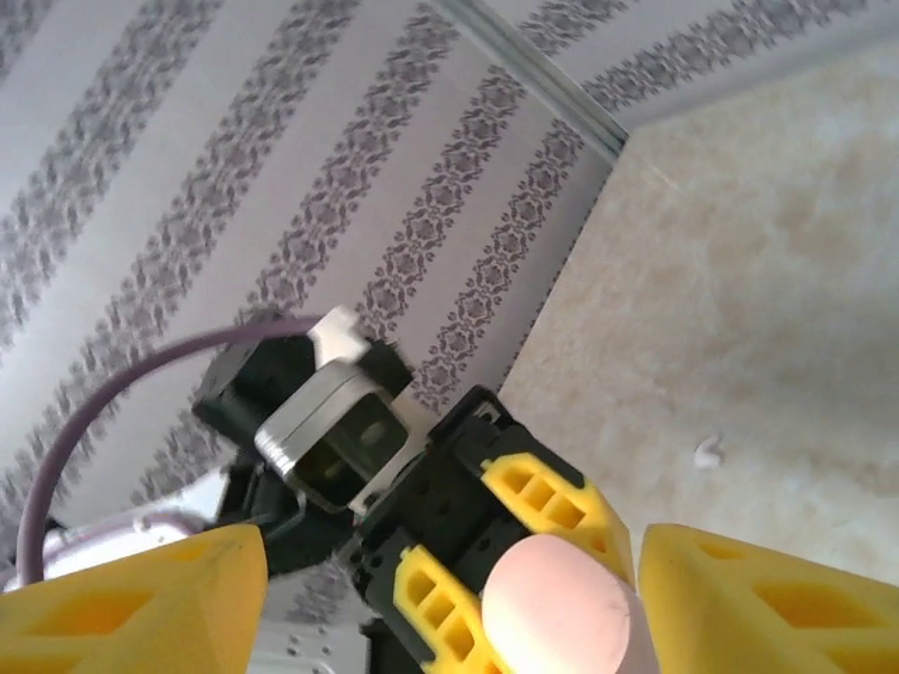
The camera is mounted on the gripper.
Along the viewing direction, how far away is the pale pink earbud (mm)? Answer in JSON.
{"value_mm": 158}
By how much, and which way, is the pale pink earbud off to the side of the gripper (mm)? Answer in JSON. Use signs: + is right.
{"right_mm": 30}
